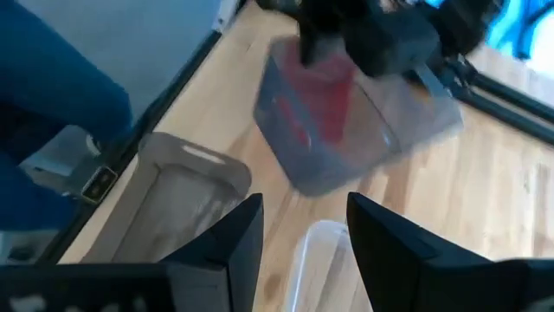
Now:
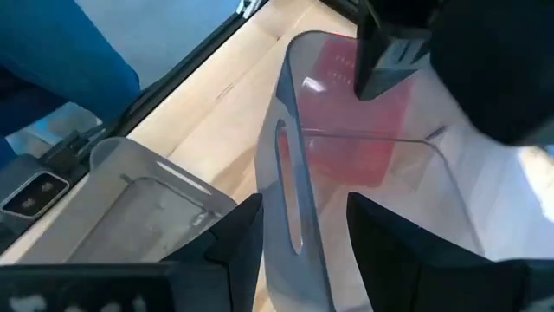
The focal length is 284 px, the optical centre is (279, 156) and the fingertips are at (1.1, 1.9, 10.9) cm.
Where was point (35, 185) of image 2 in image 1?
[99, 176]
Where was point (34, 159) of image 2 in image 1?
[92, 159]
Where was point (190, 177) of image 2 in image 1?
[208, 152]
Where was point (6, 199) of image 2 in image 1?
[84, 187]
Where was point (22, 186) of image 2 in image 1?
[92, 177]
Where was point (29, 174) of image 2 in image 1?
[94, 169]
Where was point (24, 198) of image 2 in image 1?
[93, 186]
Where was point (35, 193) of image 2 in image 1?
[99, 183]
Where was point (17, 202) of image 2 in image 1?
[90, 189]
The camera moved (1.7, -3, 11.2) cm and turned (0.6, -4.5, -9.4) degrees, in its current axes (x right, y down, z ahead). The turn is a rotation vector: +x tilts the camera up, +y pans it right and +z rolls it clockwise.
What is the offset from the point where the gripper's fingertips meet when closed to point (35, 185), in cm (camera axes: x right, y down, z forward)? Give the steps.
Same point in image 1: (99, 176)
Lens distortion: small
With the camera's turn undone = (99, 176) rotated by (-0.6, 4.5, 9.4) degrees = (128, 151)
Parallax in x = 128 − 35 = 93 px
Pixels from centre = 128 − 279 = -151 px
Depth = (focal length × move right − pixels from centre × move ahead) / parallax = (284 × 1.7 − (-151) × 11.2) / 93 = (482.8 − (-1691.2)) / 93 = 2174 / 93 = 23.4 cm
Right of the camera ≈ -20.5 cm
Down from the camera ≈ 2.4 cm
From the fingertips = (right, down, depth) − fingertips = (-20.5, 2.4, 23.4) − (1.1, 1.9, 10.9) = (-21.6, 0.5, 12.5) cm
Between the fingers? no
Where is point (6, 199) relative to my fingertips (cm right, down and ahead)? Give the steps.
Same point in image 1: (84, 187)
Lens distortion: small
With the camera's turn undone = (84, 187) rotated by (-0.6, 4.5, 9.4) degrees = (113, 159)
Parallax in x = 113 − 6 = 107 px
Pixels from centre = 113 − 279 = -166 px
Depth = (focal length × move right − pixels from centre × move ahead) / parallax = (284 × 1.7 − (-166) × 11.2) / 107 = (482.8 − (-1859.2)) / 107 = 2342 / 107 = 21.9 cm
Right of the camera ≈ -21.4 cm
Down from the camera ≈ 3.3 cm
From the fingertips = (right, down, depth) − fingertips = (-21.4, 3.3, 21.9) − (1.1, 1.9, 10.9) = (-22.5, 1.4, 11.0) cm
Between the fingers? no
